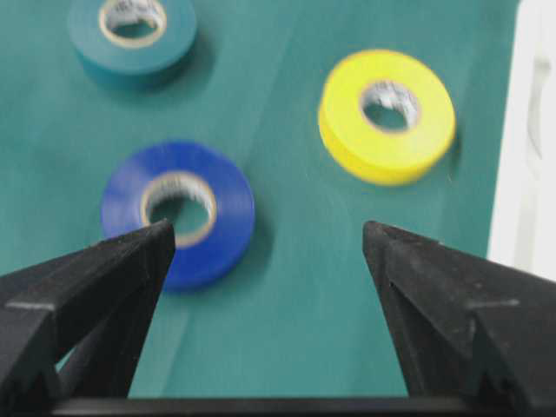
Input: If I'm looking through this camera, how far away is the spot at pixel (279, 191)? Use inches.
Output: 12.1in
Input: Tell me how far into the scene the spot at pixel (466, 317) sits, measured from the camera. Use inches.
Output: 3.5in
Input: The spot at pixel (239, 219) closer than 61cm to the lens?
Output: Yes
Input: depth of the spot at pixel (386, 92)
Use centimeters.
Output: 32.8cm
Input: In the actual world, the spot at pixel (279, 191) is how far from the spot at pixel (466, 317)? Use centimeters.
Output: 22.2cm
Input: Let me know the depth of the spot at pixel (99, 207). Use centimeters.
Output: 29.2cm
